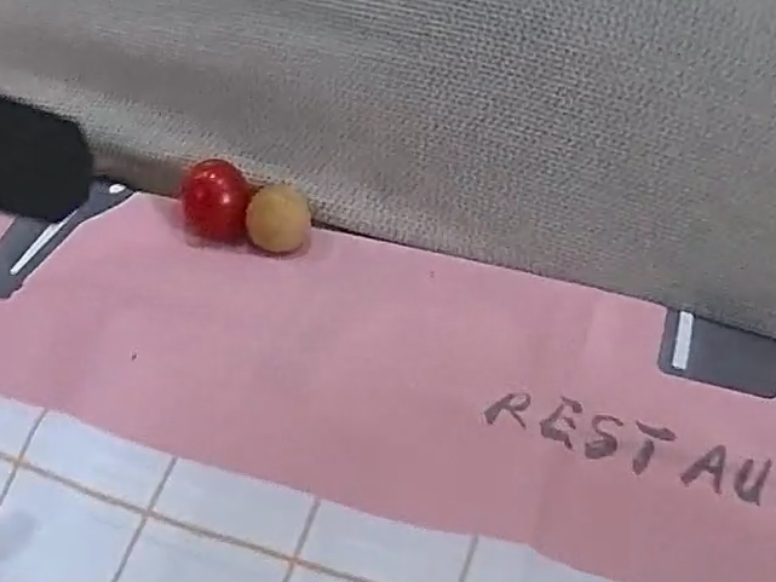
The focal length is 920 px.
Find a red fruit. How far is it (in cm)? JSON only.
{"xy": [218, 194], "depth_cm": 34.5}
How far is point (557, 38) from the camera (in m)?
0.298
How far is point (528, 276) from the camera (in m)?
0.347
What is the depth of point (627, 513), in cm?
27.3
